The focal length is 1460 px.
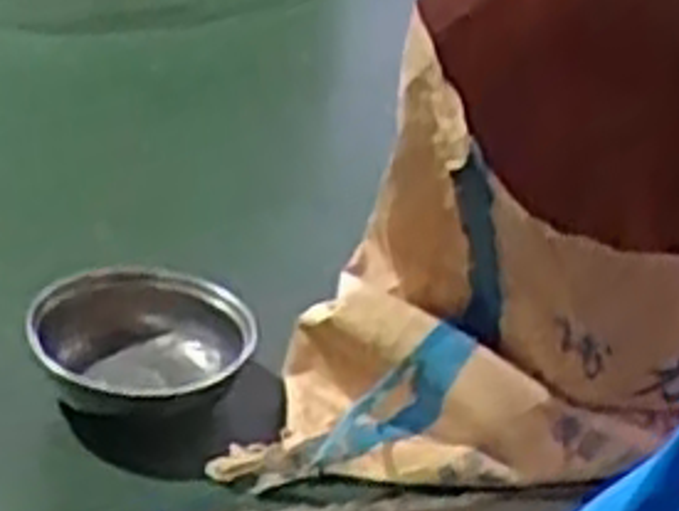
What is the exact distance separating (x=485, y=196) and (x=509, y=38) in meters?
0.145

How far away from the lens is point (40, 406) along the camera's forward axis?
940 millimetres

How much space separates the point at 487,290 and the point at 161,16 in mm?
733

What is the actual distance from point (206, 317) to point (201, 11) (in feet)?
1.982

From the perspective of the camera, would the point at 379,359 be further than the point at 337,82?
No

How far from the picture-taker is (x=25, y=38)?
1.454 meters

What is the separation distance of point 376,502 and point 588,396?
143mm

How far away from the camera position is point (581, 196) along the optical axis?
0.946m

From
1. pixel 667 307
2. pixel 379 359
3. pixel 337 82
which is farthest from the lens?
pixel 337 82

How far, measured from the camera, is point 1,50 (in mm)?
1448

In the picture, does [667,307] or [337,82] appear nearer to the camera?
[667,307]

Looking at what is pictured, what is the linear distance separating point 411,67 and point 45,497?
330mm

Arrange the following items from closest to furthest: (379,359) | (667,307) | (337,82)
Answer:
(667,307) → (379,359) → (337,82)

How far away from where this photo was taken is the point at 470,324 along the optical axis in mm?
924

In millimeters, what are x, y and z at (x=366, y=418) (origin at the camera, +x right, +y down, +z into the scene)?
(17, 101, 905)

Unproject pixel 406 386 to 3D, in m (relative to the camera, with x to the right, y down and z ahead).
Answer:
(0.041, 0.081, 0.907)

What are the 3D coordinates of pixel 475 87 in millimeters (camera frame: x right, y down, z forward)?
(83, -103, 913)

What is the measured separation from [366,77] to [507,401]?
2.710ft

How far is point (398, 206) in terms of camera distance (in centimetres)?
91.6

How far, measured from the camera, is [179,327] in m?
1.005

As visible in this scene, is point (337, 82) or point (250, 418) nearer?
point (250, 418)

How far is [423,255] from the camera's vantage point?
929 millimetres

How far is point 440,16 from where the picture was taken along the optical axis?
884mm
